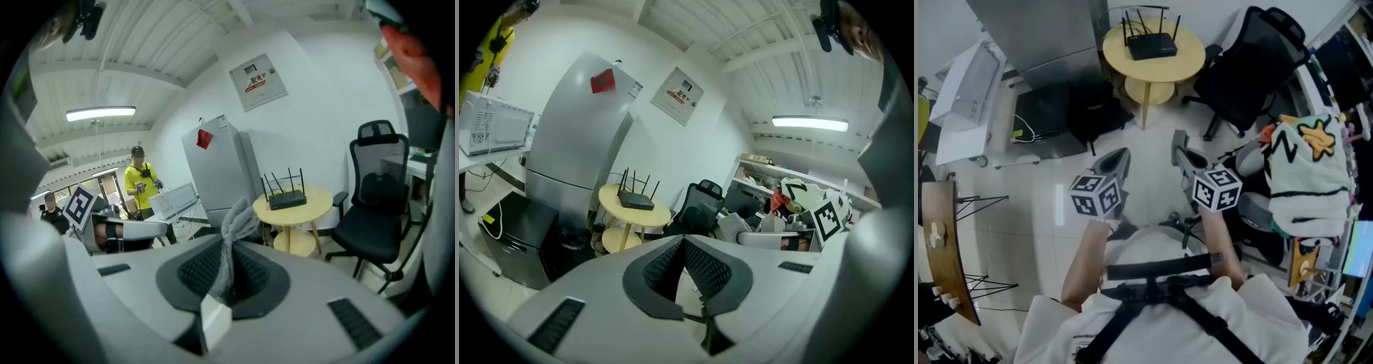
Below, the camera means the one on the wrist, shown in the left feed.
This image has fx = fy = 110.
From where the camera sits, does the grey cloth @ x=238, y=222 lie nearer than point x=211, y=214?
Yes.
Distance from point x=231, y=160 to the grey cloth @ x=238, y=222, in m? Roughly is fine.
0.85 meters.
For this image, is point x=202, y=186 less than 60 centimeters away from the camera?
No.
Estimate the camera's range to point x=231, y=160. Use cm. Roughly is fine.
93 centimeters.
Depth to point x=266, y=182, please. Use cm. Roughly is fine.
116 centimeters.
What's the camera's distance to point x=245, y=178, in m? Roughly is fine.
0.96 meters.
